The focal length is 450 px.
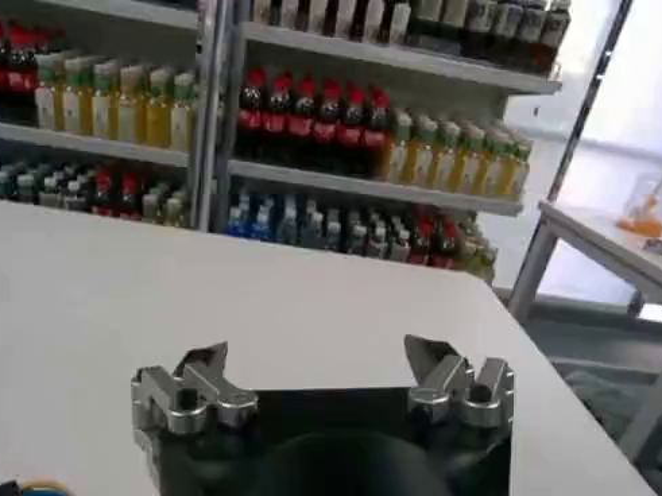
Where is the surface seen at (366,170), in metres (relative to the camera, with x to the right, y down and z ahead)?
(0.102, -0.229, 1.337)

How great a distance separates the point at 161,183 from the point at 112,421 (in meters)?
1.23

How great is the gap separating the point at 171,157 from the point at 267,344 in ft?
3.19

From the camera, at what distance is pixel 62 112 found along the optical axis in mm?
1194

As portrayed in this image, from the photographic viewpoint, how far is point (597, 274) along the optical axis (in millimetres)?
2240

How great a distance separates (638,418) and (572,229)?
439 mm

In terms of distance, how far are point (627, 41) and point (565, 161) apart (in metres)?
0.95

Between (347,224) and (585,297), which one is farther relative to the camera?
(585,297)

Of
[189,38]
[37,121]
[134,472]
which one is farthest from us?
[189,38]

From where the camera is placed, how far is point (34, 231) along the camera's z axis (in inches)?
19.95

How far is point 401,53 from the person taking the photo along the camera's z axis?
1215 mm

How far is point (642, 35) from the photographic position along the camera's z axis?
5.920 feet

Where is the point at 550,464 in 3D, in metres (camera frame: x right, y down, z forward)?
(0.164, 0.162, 0.337)

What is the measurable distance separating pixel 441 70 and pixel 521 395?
1.04 m

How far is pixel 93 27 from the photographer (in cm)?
136.8

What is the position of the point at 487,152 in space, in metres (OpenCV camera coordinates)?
(0.457, -0.278, 1.337)

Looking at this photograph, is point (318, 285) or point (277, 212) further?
point (277, 212)

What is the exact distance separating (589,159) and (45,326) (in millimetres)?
2163

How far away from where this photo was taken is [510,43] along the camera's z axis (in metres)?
1.26

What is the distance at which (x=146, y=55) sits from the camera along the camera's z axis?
1413mm

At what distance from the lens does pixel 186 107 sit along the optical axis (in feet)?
3.98

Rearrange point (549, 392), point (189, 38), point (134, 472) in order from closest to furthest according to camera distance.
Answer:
point (134, 472)
point (549, 392)
point (189, 38)

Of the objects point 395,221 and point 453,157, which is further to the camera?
point 395,221
